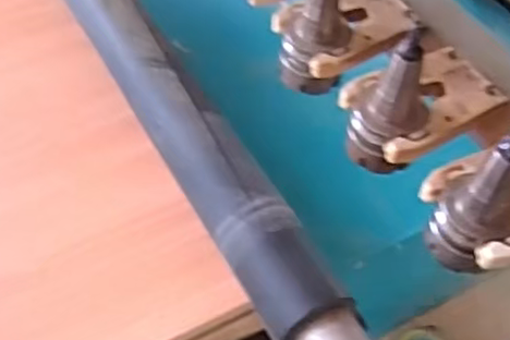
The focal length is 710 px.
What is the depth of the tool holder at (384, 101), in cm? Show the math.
Edge pixels: (422, 30), (347, 152)
Physical span ≈ 9.4 cm
Apparent span = sqrt((422 - 347)^2 + (152 - 30)^2) = 143 px
Distance = focal length * physical span / apparent span = 710 * 9.4 / 143 = 46.7 cm
